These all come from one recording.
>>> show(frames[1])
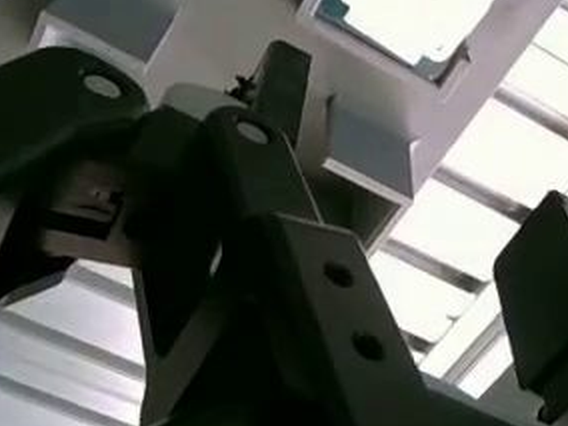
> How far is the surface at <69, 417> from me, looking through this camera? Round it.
16 inches
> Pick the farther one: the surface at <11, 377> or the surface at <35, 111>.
the surface at <11, 377>
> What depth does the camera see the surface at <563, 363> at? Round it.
5 inches
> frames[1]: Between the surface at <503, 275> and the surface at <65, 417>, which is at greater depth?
the surface at <65, 417>
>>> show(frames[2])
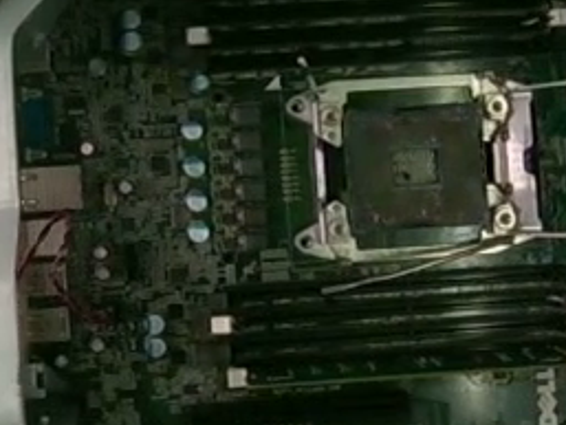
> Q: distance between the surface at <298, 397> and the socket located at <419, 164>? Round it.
4 inches
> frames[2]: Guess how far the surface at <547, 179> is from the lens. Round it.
15 inches
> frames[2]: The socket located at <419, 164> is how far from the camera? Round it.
15 inches
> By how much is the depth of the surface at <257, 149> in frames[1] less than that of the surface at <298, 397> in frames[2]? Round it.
10 inches
